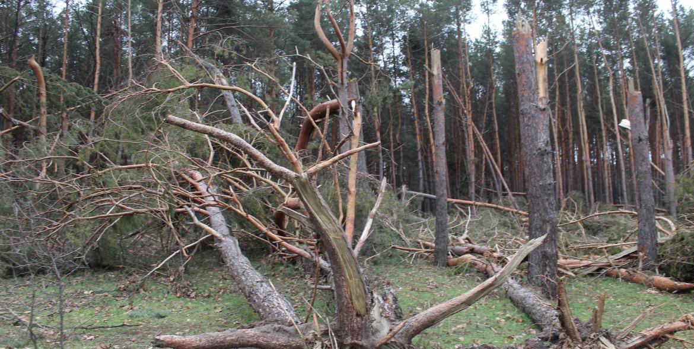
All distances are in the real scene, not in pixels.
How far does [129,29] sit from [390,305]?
37.1ft

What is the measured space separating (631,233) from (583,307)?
3.50 metres

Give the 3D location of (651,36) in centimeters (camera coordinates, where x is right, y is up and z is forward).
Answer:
(1245, 565, 1975)

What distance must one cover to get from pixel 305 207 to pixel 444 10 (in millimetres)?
16964

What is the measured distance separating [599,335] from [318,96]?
1481cm

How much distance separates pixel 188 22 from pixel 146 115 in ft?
21.8

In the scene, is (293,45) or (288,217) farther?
(293,45)

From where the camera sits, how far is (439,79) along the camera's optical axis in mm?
9070

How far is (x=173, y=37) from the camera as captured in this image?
48.9 ft

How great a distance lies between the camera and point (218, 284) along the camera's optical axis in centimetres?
707

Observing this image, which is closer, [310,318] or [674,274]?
[310,318]

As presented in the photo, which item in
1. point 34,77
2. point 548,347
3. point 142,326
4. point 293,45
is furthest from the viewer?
point 293,45

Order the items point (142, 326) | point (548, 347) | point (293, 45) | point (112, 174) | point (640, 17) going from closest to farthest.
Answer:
point (548, 347) < point (142, 326) < point (112, 174) < point (293, 45) < point (640, 17)

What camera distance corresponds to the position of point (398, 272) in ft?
27.3

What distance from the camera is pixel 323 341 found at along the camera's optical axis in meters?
3.92

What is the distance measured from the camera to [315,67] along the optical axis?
17391mm

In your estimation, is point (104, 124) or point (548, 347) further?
point (104, 124)

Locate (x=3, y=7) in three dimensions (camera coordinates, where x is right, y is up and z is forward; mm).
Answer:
(-8889, 4310, 12492)

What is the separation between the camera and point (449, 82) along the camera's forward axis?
2275cm

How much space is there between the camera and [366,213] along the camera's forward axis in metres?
8.26

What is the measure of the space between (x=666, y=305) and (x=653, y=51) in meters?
17.8

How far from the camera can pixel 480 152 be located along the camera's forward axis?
2502cm

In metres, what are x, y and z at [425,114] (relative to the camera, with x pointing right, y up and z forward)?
(3.50, 2.70, 21.53)
